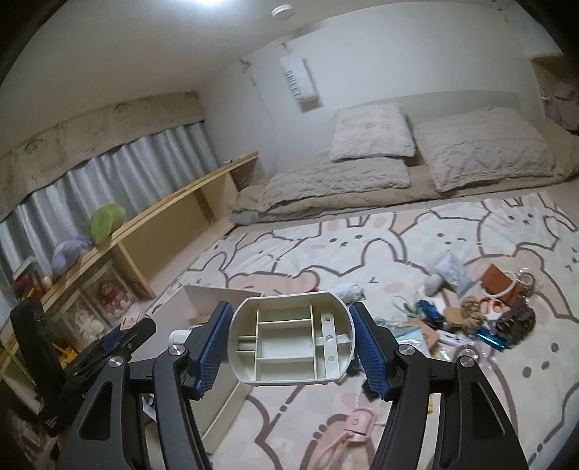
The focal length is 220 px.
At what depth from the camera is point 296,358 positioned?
0.092m

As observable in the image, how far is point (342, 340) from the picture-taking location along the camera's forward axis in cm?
9.9

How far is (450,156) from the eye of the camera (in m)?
0.646

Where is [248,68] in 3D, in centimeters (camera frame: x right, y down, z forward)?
(-26.4, -109.9, 101.2)

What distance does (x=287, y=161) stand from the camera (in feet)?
4.347

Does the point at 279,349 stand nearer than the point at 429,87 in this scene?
Yes

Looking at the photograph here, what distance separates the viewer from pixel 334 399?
0.286m

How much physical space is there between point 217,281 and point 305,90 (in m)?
1.005

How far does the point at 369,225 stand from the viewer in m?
0.703

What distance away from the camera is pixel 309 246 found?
0.735 m

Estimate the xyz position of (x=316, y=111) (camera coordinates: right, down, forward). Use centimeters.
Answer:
(13.9, -76.9, 107.5)

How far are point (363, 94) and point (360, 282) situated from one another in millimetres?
1014

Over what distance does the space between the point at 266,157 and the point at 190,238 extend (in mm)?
694

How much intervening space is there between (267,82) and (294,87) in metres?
0.238

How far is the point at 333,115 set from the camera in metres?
1.059

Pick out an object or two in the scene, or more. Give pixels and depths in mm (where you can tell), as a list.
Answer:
- blue tube (490, 340)
- blue-white sachet (451, 272): 365 mm
- brown leather pouch (501, 285)

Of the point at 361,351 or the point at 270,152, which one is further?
the point at 270,152

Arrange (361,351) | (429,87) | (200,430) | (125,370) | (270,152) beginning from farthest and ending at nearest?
(270,152)
(429,87)
(200,430)
(361,351)
(125,370)
